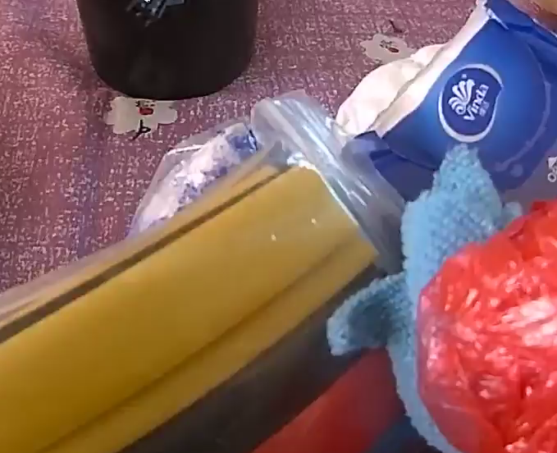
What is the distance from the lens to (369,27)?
167 mm

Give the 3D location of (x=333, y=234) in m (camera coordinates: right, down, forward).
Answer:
(0.009, 0.001, 0.078)

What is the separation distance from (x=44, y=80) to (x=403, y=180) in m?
0.114

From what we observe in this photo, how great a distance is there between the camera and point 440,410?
0.205 feet

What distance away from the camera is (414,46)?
16.5cm

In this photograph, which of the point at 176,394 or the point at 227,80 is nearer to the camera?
the point at 176,394

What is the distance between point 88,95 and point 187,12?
4.6 cm

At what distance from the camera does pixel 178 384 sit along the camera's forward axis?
0.208 feet

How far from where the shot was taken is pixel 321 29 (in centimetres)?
16.4

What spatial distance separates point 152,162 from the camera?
0.132 metres

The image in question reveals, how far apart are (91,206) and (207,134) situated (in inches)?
1.51

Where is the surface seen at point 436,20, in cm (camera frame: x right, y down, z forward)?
(6.2, -7.6, 17.4)

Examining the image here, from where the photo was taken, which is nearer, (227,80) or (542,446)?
(542,446)

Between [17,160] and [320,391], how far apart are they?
106 mm

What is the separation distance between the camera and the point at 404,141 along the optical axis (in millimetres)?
97

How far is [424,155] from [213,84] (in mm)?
73

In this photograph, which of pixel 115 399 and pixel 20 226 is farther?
pixel 20 226

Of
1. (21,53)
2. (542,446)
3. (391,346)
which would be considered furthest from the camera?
(21,53)

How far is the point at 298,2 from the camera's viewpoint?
0.558ft

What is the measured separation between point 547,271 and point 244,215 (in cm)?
4.4

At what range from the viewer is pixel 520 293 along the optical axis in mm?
59

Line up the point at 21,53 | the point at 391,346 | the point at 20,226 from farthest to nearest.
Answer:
the point at 21,53
the point at 20,226
the point at 391,346

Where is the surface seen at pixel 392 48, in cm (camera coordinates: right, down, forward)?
(4.1, -6.0, 16.3)
